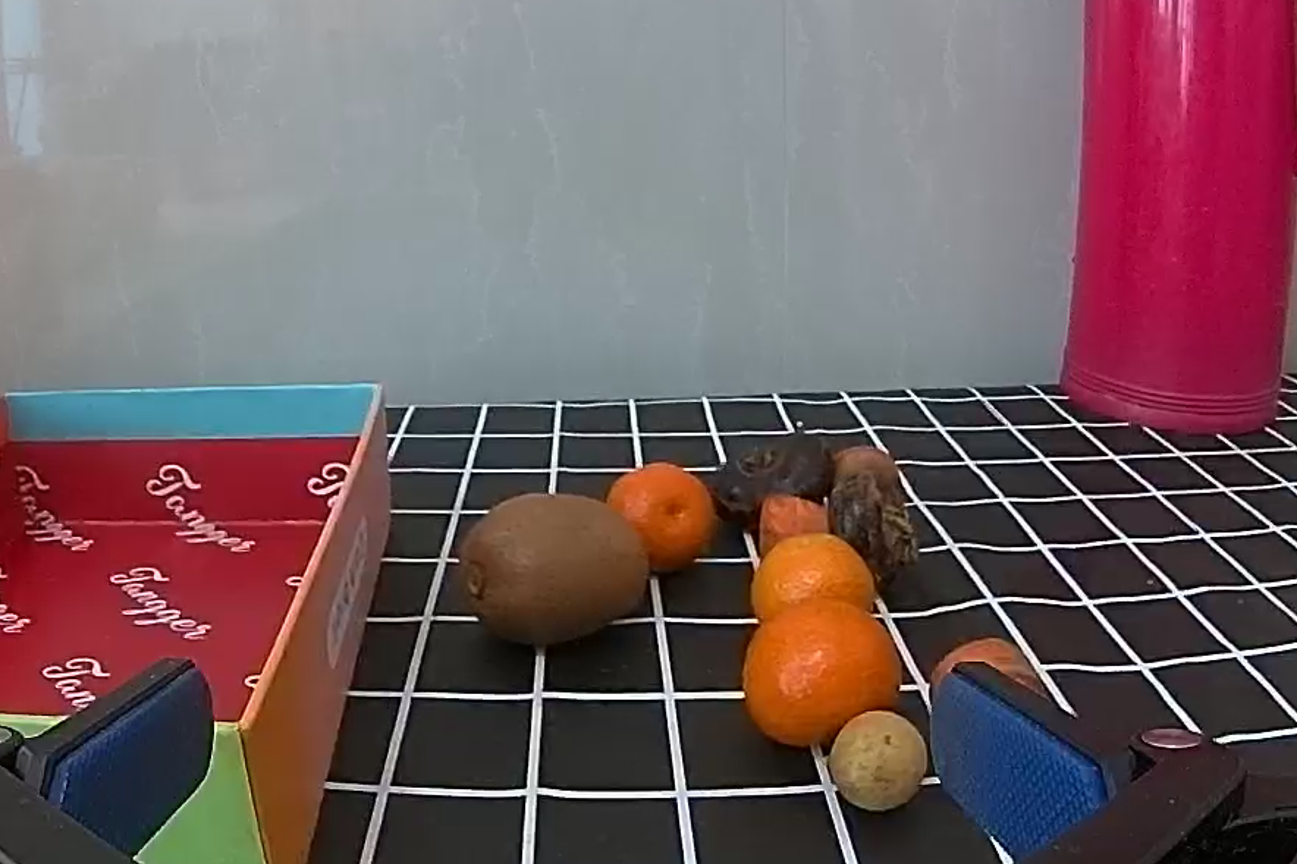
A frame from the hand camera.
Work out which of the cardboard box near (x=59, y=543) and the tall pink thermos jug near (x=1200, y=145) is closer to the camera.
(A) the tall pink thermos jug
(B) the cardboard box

B

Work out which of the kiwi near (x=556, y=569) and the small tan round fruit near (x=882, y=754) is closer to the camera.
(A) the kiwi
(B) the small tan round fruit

B

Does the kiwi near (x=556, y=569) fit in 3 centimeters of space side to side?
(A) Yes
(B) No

B

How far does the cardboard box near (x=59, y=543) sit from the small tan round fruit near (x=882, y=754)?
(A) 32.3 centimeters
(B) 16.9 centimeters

A

